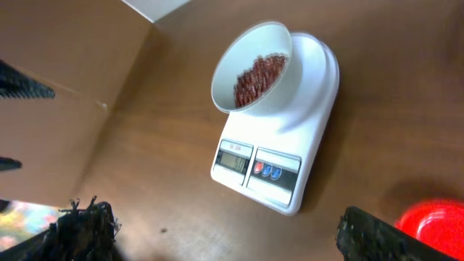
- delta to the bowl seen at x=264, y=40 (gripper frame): Right: 44 mm; up: 50 mm; forward: 259 mm
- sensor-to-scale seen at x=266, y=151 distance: 296 mm
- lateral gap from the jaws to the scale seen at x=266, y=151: Right: 45 mm
